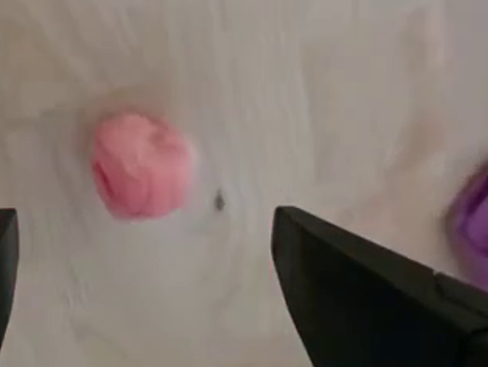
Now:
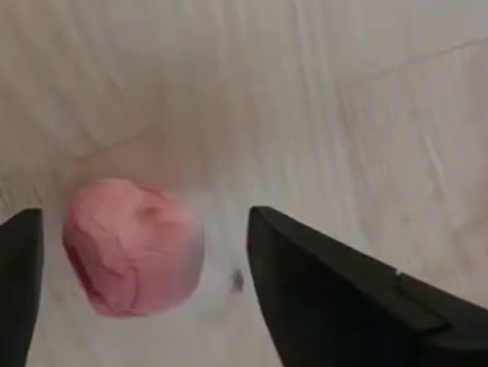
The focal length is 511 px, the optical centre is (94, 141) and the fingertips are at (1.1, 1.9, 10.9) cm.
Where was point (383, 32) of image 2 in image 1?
[336, 3]
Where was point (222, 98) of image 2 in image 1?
[212, 52]
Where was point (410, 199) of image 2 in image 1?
[353, 141]
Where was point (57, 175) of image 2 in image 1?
[84, 111]
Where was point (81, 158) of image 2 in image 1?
[103, 97]
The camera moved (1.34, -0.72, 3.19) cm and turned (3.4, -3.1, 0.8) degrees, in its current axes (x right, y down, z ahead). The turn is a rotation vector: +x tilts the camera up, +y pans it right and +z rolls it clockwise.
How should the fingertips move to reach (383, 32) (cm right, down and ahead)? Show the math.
Match in image 1: (336, 3)
Lens distortion: small, but the shift is too small to rely on once the turn is undone
Estimated depth ≈ 11.8 cm
Right of the camera = (x − centre x) × depth ÷ focal length = (383 − 94) × 11.8 ÷ 511 = 6.7 cm
Down from the camera = (y − centre y) × depth ÷ focal length = (32 − 141) × 11.8 ÷ 511 = -2.5 cm
From the fingertips = (right, down, depth) − fingertips = (6.7, -2.5, 11.8) − (1.1, 1.9, 10.9) = (5.6, -4.4, 0.9) cm
Between the fingers? no
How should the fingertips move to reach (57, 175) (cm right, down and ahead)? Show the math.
Match in image 1: (84, 111)
Lens distortion: small
Corrected for the turn = (84, 111) rotated by (-3.4, 3.1, -0.8) degrees = (111, 141)
Shift in x = 111 − 57 = 54 px
Pixels from centre = 111 − 94 = 17 px
Depth = (focal length × move right − pixels from centre × move ahead) ÷ shift = (511 × 1.34 − 17 × 3.19) ÷ 54 = (684.74 − 54.23) ÷ 54 = 630.51 ÷ 54 = 11.7 cm
Right of the camera = (x − centre x) × depth ÷ focal length = (57 − 94) × 11.7 ÷ 511 = -0.8 cm
Down from the camera = (y − centre y) × depth ÷ focal length = (175 − 141) × 11.7 ÷ 511 = 0.8 cm
From the fingertips = (right, down, depth) − fingertips = (-0.8, 0.8, 11.7) − (1.1, 1.9, 10.9) = (-1.9, -1.1, 0.8) cm
Between the fingers? maybe
